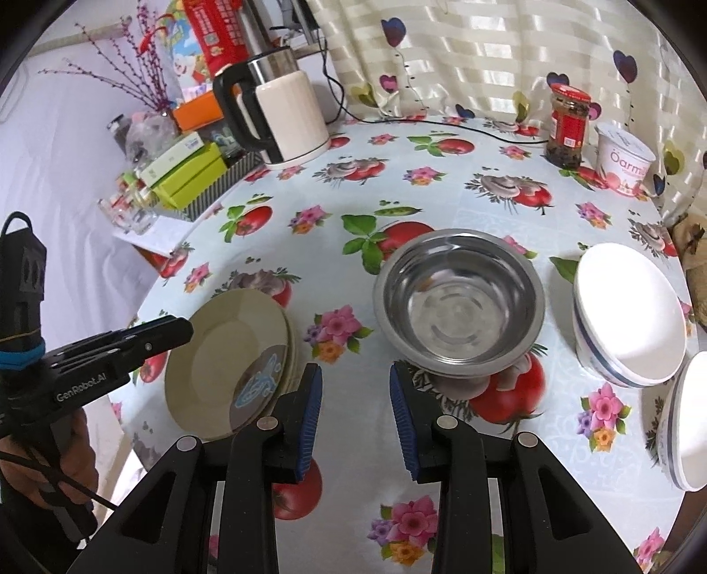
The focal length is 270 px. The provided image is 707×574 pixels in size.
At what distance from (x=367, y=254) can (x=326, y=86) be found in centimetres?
47.5

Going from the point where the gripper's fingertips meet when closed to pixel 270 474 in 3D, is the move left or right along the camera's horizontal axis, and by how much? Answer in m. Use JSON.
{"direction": "left", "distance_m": 0.024}

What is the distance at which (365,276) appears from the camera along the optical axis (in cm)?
26.5

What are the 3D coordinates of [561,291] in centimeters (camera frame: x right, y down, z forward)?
(19.3, -0.8, 19.7)

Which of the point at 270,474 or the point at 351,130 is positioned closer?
the point at 270,474

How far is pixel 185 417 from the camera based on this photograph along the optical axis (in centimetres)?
19.5

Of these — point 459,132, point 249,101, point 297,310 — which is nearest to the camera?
point 297,310

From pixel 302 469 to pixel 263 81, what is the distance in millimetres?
528

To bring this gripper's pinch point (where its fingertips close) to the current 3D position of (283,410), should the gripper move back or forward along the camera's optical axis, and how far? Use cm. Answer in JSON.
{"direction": "back", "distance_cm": 4.3}

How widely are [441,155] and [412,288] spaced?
0.908 feet

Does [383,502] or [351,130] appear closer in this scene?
[383,502]

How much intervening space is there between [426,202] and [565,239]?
0.565 feet

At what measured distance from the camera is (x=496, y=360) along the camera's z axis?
14.9 centimetres

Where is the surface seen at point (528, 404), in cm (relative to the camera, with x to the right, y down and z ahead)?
(12.9, 7.6, 15.9)

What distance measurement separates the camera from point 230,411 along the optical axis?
0.189 m

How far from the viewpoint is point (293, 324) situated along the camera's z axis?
10.05 inches

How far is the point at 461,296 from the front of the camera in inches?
8.83

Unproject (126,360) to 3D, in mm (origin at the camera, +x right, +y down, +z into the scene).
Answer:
(-119, 31, 103)

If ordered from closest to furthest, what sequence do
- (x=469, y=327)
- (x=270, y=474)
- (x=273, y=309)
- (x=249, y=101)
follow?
1. (x=270, y=474)
2. (x=469, y=327)
3. (x=273, y=309)
4. (x=249, y=101)

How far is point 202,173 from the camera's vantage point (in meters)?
0.467

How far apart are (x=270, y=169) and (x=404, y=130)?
279mm

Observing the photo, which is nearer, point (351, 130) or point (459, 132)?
point (459, 132)

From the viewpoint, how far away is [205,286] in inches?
12.97

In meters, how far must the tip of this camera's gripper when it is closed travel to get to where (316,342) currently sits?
0.113

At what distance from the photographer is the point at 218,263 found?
350 mm

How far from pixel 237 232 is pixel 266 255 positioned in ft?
0.330

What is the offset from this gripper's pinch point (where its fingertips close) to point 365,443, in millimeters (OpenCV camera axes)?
(8, 67, 49)
